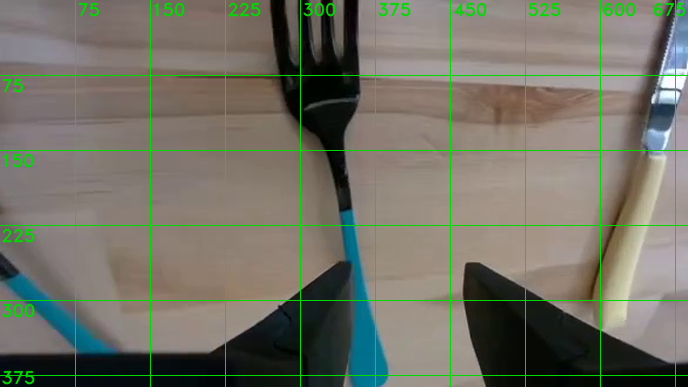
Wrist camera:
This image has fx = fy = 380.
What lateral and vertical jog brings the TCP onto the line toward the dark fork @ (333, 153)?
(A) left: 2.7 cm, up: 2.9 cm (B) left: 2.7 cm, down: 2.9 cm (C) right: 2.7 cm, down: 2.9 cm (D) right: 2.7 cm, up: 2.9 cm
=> A
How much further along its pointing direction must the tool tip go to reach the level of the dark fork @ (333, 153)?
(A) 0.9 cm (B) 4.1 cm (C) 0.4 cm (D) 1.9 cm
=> B
